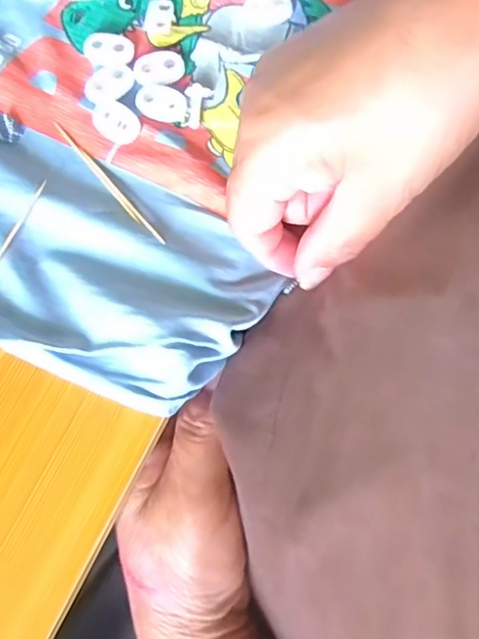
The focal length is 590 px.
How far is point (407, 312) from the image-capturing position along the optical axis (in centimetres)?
18.6

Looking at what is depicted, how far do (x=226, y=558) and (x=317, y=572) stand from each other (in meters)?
0.043

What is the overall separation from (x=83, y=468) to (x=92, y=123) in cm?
14.4

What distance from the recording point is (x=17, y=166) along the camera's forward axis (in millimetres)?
245

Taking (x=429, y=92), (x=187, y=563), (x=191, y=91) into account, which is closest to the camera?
(x=429, y=92)

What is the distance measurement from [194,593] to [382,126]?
0.180 m

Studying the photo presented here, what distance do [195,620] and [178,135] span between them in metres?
0.193

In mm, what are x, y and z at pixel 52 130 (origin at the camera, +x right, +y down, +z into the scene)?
(-82, -84, 254)

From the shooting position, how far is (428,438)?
0.573 ft

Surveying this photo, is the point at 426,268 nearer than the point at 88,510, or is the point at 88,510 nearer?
the point at 426,268

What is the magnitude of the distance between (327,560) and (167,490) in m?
0.066

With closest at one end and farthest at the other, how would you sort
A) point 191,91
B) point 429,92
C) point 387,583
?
point 429,92 < point 387,583 < point 191,91

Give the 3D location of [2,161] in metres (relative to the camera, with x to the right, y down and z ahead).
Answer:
(-0.100, -0.067, 0.245)

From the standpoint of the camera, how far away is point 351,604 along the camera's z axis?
198mm

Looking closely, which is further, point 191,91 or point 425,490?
point 191,91

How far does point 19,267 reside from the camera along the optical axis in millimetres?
237

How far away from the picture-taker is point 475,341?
0.170 m

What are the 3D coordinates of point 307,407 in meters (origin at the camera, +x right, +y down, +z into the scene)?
(0.024, 0.030, 0.206)

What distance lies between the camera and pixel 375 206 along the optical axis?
0.630ft

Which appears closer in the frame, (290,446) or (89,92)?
(290,446)

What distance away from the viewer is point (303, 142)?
0.178m

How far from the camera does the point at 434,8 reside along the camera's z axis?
158 millimetres

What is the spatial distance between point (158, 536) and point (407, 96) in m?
0.176
